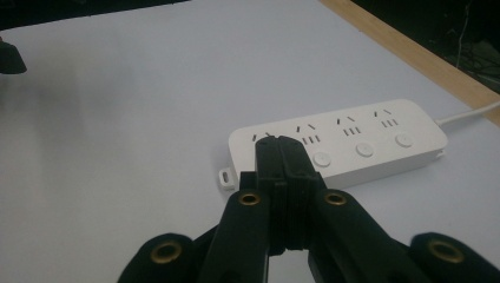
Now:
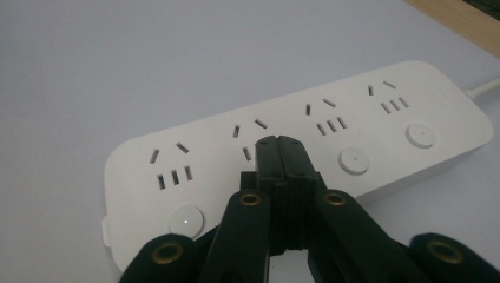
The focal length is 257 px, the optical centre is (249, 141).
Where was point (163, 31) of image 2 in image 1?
[239, 69]
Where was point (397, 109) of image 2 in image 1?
[391, 125]
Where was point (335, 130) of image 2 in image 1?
[354, 133]
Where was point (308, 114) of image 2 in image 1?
[338, 124]
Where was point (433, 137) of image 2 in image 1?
[411, 141]
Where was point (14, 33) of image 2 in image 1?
[146, 64]
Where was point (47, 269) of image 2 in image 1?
[188, 196]
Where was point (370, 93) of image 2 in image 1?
[375, 115]
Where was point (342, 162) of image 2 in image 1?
[358, 149]
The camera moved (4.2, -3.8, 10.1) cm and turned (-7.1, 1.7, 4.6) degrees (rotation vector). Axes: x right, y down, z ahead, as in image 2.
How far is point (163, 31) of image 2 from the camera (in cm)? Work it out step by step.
Match in image 1: (239, 69)
Lens distortion: small
Without the rotation = (239, 69) rotated by (7.1, -1.7, -4.6) degrees = (223, 34)
Shift in x = 223 − 163 = 60 px
Pixels from centre = 223 − 249 = -26 px
Depth = (focal length × move right − pixels from centre × move ahead) / shift = (257 × 4.2 − (-26) × 10.1) / 60 = (1079.4 − (-262.6)) / 60 = 1342 / 60 = 22.4 cm
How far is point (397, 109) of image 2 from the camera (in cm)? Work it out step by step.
Match in image 1: (391, 125)
Lens distortion: small
Without the rotation = (391, 125) rotated by (7.1, -1.7, -4.6) degrees = (381, 82)
Shift in y = 82 − 109 = -27 px
Pixels from centre = 82 − 141 = -59 px
Depth = (focal length × move down − pixels from centre × move ahead) / shift = (257 × (-3.8) − (-59) × 10.1) / (-27) = (-976.6 − (-595.9)) / (-27) = -380.7 / (-27) = 14.1 cm
